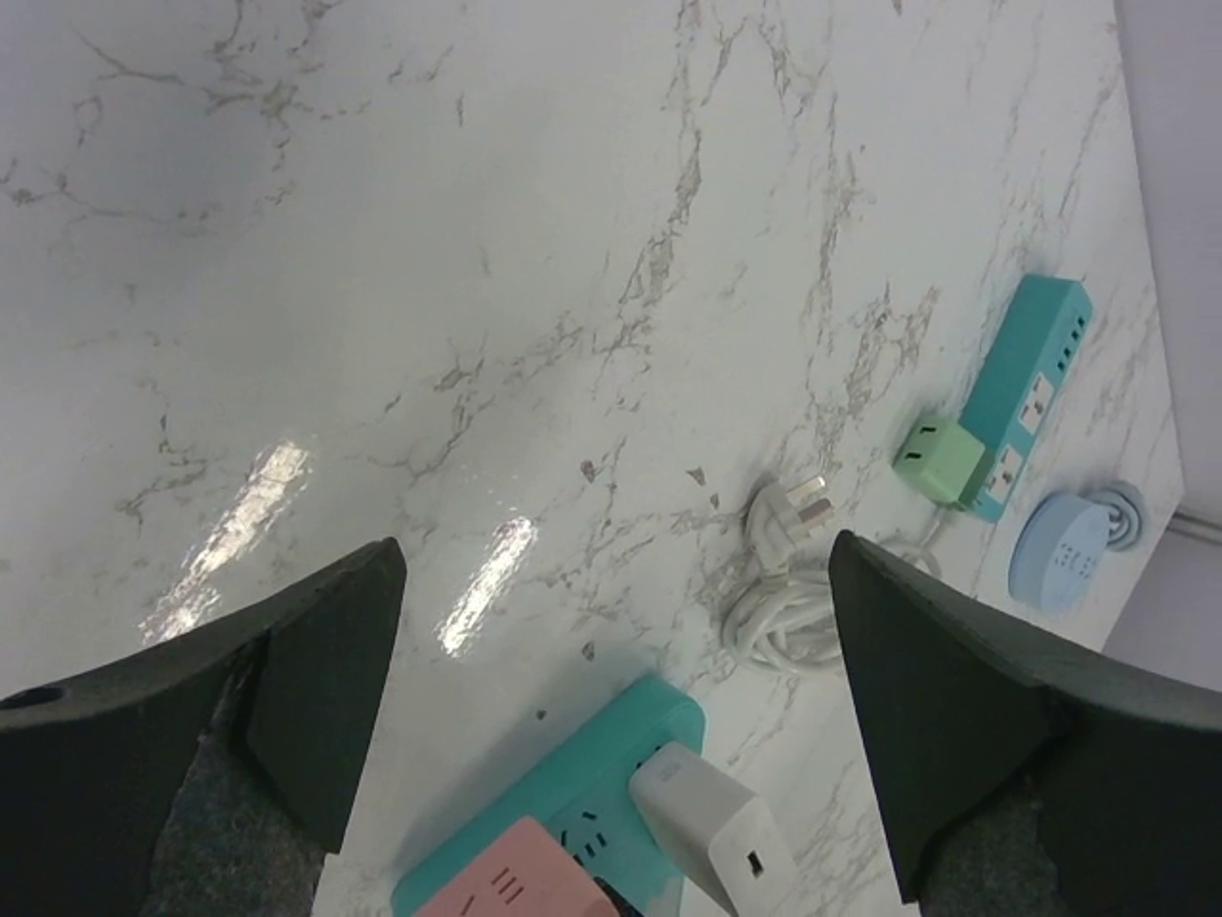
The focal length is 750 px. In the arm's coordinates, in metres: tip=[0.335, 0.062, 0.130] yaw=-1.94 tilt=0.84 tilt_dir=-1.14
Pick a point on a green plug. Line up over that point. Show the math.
Green plug: pixel (940, 457)
Spot straight below the gripper: (385, 427)
Gap right in the image ≈ 0.310 m
Gap up in the image ≈ -0.066 m
Image right, in the arm's axes = (cos(yaw), sin(yaw)) = (cos(-1.94), sin(-1.94)) = (-0.361, -0.933)
Image up, in the arm's axes = (-sin(yaw), cos(yaw)) = (0.933, -0.361)
Move = gap right × image right + gap up × image up = 0.310 × (-0.361, -0.933) + (-0.066) × (0.933, -0.361) = (-0.173, -0.265) m
Goal = tip + move = (0.335, 0.062) + (-0.173, -0.265) = (0.162, -0.203) m
Distance to move = √((-0.173)² + (-0.265)²) = 0.316 m
Lined up already (within 0.02 m)? 0.316 ≥ 0.02, so no
